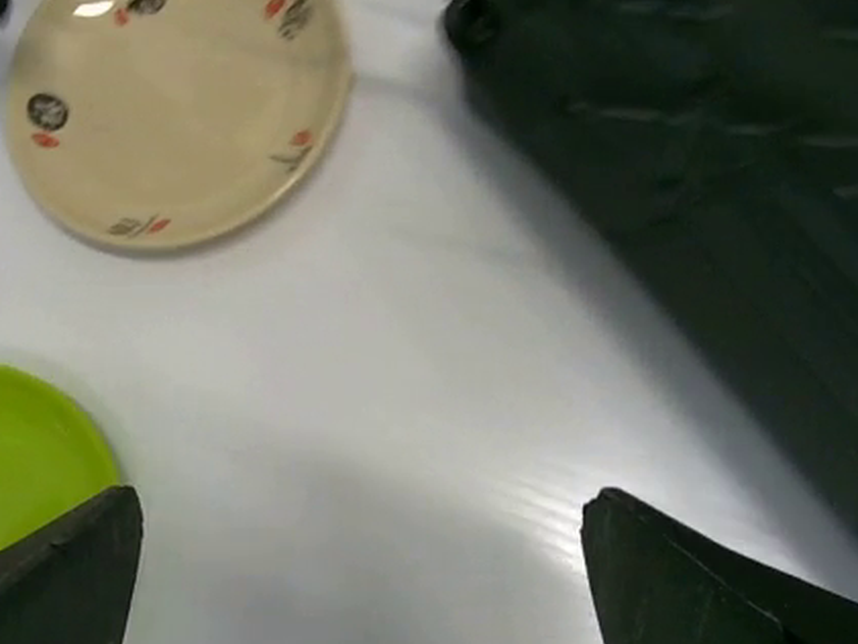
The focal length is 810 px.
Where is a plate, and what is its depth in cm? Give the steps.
Location: (182, 82)
Endpoints: (17, 165), (337, 4)
Size in the image = sqrt((337 - 17)^2 + (165 - 4)^2) = 358 px
Actual size: about 15.5 cm
Depth = focal length * actual size / size in the image = 810 * 15.5 / 358 = 35.1 cm
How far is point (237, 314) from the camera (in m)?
0.329
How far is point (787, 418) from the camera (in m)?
0.263
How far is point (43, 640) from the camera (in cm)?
10.3
